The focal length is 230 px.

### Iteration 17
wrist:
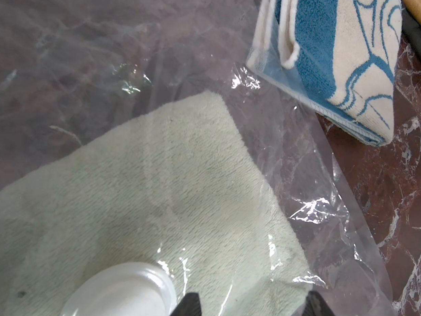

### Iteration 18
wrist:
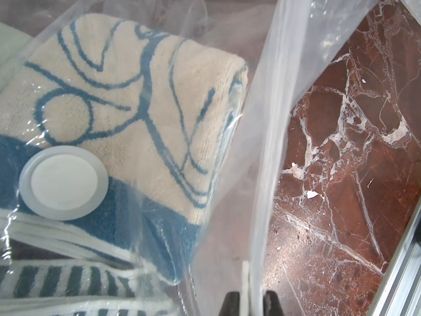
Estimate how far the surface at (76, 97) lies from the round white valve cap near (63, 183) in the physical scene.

Approximately 7 cm.

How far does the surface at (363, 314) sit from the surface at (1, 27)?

About 45 cm.

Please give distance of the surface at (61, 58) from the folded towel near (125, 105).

Close to 6 cm.

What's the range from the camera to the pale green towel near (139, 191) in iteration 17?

About 17 cm.

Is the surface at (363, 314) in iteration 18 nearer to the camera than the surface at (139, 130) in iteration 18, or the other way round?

That's the surface at (139, 130) in iteration 18.

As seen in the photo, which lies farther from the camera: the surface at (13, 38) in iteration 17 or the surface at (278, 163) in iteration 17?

That would be the surface at (278, 163) in iteration 17.

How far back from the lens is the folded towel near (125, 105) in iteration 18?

The folded towel near (125, 105) in iteration 18 sits about 21 cm away.

